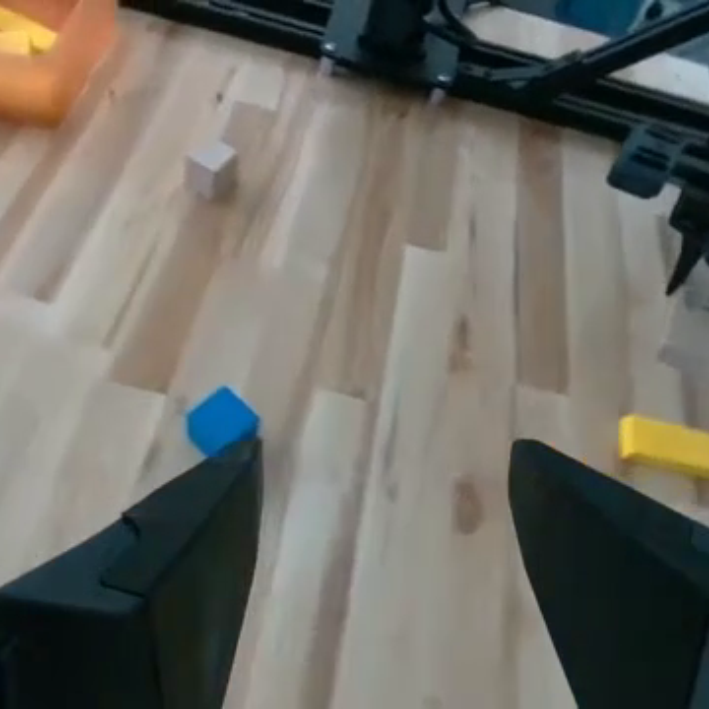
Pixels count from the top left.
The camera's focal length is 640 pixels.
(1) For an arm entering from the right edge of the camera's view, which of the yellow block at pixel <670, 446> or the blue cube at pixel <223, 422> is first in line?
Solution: the yellow block
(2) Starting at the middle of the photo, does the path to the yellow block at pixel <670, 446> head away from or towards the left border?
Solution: away from
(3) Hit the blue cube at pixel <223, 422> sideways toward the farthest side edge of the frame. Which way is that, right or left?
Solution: right
